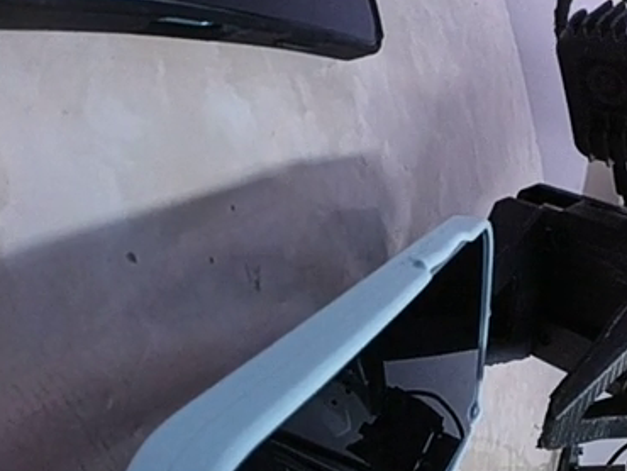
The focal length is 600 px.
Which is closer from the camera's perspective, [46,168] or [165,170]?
[46,168]

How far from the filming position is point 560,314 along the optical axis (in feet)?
0.70

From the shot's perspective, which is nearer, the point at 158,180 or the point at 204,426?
the point at 204,426

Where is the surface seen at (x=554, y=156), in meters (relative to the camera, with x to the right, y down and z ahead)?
(0.267, -0.090, 0.624)

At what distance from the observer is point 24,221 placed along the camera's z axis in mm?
82

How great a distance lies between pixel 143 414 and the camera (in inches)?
3.78

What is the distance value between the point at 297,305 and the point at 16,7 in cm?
9.4

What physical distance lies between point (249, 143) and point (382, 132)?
3.29 inches

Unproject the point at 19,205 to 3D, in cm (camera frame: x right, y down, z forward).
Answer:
(-4.3, -0.5, 8.1)

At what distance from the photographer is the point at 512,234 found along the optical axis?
20.8cm

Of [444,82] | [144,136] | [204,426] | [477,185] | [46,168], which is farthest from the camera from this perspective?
[477,185]

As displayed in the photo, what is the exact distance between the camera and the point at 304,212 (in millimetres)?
154

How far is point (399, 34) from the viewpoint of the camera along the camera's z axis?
0.24 metres

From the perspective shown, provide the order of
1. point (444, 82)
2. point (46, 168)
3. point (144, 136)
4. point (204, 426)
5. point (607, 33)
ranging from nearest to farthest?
point (204, 426) < point (46, 168) < point (144, 136) < point (607, 33) < point (444, 82)

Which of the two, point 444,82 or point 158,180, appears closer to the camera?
point 158,180

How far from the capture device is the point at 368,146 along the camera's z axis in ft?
0.65

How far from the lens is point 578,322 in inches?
8.16

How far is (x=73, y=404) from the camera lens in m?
0.08

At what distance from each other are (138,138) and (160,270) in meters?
0.02

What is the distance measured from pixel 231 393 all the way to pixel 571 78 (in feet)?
0.53

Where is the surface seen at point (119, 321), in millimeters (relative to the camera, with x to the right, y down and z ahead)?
(-32, 14, 95)

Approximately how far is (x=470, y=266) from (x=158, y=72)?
0.09 metres
